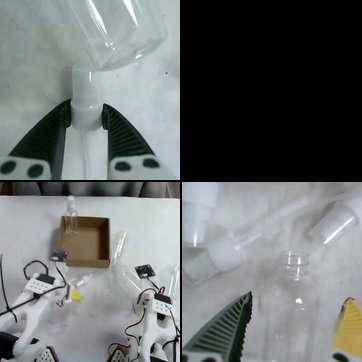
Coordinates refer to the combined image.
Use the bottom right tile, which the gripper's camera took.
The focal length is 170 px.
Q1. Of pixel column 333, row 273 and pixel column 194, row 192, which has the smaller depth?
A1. pixel column 194, row 192

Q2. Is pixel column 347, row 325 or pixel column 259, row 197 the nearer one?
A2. pixel column 347, row 325

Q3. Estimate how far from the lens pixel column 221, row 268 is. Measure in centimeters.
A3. 11.8 cm

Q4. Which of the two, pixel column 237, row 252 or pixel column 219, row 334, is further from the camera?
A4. pixel column 237, row 252

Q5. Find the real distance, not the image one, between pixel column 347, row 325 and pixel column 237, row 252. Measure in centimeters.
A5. 8.1 cm

